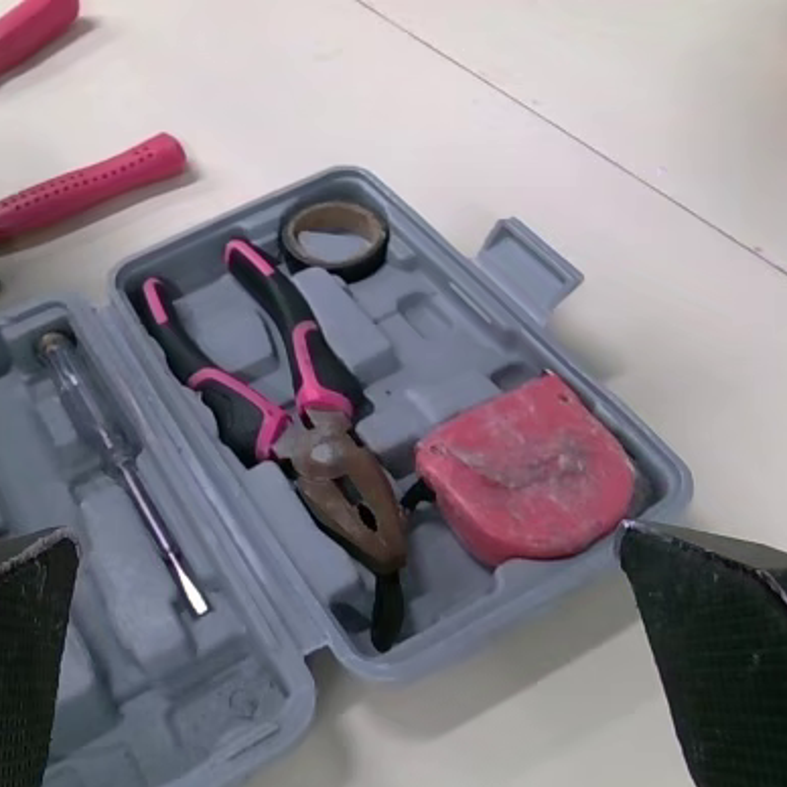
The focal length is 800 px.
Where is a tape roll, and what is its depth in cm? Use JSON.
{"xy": [343, 218], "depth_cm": 32.6}
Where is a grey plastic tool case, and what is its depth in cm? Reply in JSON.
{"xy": [177, 704], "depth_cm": 22.7}
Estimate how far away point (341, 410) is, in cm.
26.8
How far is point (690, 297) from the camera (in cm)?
29.3
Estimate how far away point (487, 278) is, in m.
0.285
